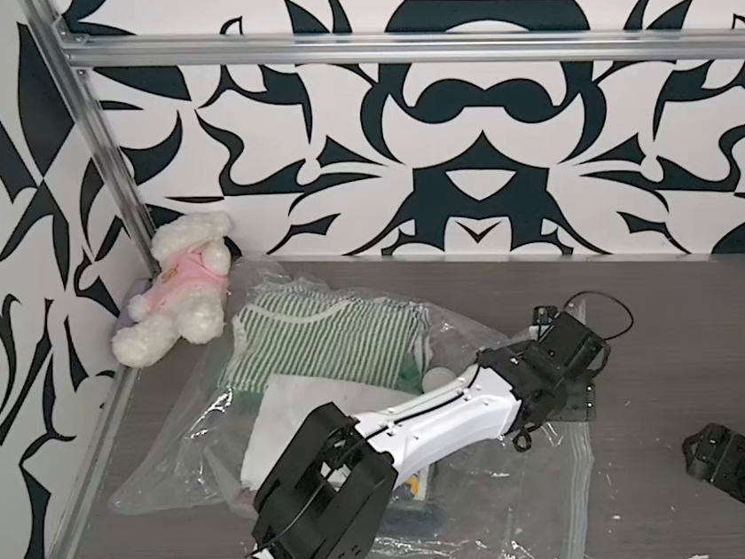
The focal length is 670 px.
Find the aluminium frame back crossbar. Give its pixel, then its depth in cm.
(215, 45), 95.6 cm
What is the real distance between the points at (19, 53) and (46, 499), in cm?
60.2
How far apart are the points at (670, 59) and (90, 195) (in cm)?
91.6
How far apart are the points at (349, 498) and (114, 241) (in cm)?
83.2
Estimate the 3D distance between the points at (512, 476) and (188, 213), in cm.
72.2
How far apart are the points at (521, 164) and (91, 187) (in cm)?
69.0
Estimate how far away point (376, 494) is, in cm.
51.2
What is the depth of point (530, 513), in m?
0.903
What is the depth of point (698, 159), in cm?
111.7
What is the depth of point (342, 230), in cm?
121.6
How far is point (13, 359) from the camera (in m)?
0.875
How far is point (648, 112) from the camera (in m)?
1.051
